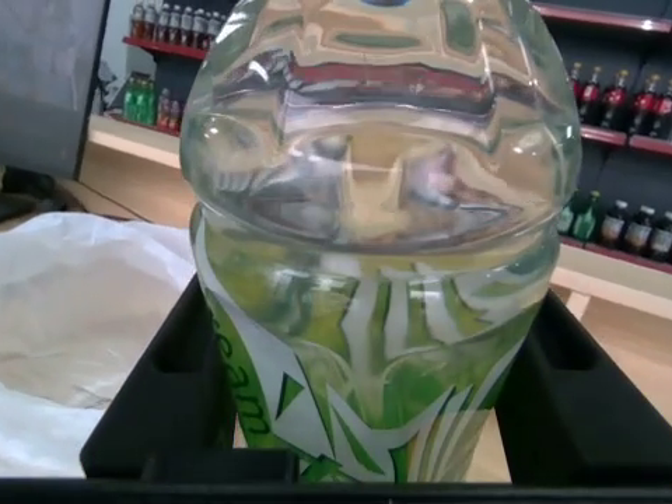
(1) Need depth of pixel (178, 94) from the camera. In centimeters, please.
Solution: Looks like 224.4cm.
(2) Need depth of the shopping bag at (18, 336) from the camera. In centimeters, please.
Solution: Looks like 42.4cm.
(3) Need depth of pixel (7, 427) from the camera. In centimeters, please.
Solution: Looks like 30.5cm.
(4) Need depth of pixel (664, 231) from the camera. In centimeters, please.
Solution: Looks like 164.6cm.
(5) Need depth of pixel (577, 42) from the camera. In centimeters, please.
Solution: Looks like 180.3cm.
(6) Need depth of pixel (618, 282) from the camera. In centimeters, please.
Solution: Looks like 45.4cm.
